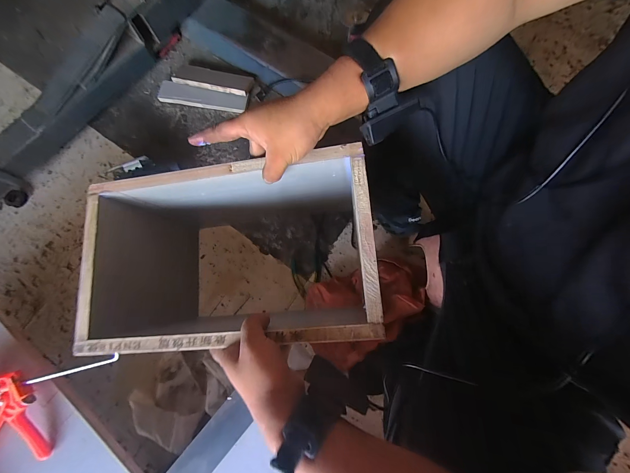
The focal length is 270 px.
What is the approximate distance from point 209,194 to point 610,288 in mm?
456

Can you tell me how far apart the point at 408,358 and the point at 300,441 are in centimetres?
36.5

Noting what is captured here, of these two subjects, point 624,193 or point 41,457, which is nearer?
point 624,193

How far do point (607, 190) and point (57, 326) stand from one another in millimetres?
1105

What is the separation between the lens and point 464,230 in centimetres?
37.3

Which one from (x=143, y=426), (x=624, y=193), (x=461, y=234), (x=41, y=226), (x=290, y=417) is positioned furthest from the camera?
(x=41, y=226)

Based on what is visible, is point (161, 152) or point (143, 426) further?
point (161, 152)

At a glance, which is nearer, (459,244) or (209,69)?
(459,244)

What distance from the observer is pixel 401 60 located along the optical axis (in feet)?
0.904

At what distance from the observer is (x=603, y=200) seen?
210mm

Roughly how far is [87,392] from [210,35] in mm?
1092

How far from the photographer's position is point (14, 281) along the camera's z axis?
764 millimetres

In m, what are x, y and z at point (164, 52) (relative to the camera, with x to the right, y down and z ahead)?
(-0.488, -0.594, 0.878)

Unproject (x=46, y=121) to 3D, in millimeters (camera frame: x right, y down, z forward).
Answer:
(-734, -314, 743)

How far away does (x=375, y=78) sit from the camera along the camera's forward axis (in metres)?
0.279

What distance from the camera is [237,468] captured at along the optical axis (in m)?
0.450

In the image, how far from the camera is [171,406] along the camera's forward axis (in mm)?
624

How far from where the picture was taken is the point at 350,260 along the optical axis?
751mm

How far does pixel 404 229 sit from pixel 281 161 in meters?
0.480

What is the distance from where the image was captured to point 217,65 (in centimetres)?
88.9

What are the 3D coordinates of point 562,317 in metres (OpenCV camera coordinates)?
(0.229, 0.075, 0.252)

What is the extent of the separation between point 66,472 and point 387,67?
0.780 meters

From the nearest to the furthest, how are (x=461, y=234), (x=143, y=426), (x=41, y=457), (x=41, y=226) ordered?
1. (x=461, y=234)
2. (x=41, y=457)
3. (x=143, y=426)
4. (x=41, y=226)
